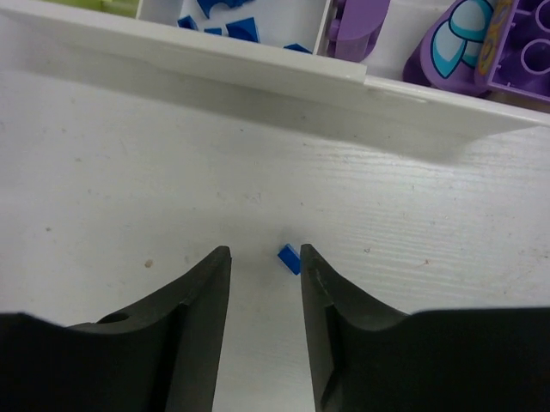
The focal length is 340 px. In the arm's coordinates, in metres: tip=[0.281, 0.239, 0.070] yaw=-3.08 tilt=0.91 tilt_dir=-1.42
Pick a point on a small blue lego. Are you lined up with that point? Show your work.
Small blue lego: pixel (287, 255)
Going straight down, the gripper lands at: (278, 244)
Gap right in the picture ≈ 0.006 m
Gap up in the picture ≈ -0.006 m
Picture right, in the arm's axes = (cos(yaw), sin(yaw)) = (cos(-3.08), sin(-3.08)) = (-0.998, -0.062)
Picture up, in the arm's axes = (-sin(yaw), cos(yaw)) = (0.062, -0.998)
Move = gap right · picture right + gap up · picture up = 0.006 · (-0.998, -0.062) + (-0.006) · (0.062, -0.998) = (-0.006, 0.006) m
Target = tip + move = (0.281, 0.239) + (-0.006, 0.006) = (0.275, 0.245) m
Distance to move = √((-0.006)² + 0.006²) = 0.008 m
Lined up (within 0.02 m)? 0.008 < 0.02, so yes
